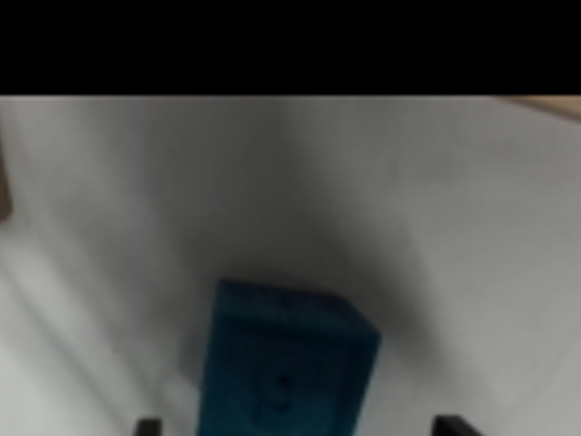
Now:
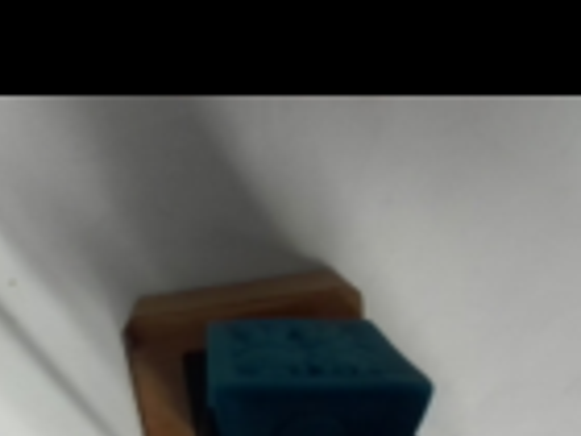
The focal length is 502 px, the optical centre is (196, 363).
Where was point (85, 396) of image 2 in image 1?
out of view
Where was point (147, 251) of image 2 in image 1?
out of view
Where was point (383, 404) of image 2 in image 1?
moved
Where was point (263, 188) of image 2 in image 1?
out of view
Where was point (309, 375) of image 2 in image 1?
moved
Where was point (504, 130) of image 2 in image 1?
out of view
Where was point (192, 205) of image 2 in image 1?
out of view
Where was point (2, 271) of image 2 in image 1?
out of view
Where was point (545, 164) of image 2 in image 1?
out of view
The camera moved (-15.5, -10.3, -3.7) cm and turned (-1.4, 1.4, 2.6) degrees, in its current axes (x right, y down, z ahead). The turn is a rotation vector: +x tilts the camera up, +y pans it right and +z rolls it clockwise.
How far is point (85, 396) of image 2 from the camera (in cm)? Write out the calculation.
Match in image 1: out of view, so can't triangulate
Depth ≈ 23.3 cm
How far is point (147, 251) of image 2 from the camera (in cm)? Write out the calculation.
Match in image 1: out of view, so can't triangulate
Depth ≈ 20.9 cm
